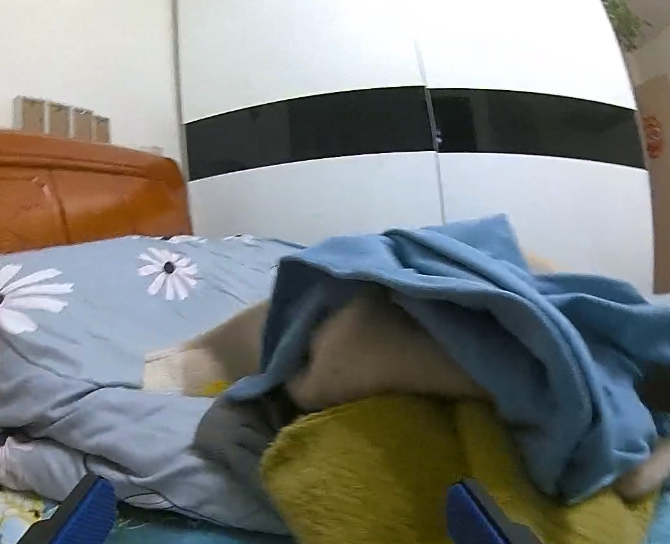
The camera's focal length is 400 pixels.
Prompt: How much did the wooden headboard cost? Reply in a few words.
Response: Can't tell from a photo.

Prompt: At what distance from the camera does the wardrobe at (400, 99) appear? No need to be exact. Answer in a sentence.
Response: The range from the camera to the wardrobe at (400, 99) is 1555 mm.

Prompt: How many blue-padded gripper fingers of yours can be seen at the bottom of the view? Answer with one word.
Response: Two

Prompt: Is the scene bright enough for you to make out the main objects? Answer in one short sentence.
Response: Yes, the room is lit well enough to see the main objects clearly.

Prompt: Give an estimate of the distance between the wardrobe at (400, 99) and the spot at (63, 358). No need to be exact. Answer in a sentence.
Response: The segment joining the wardrobe at (400, 99) and the spot at (63, 358) has a length of 1562 mm.

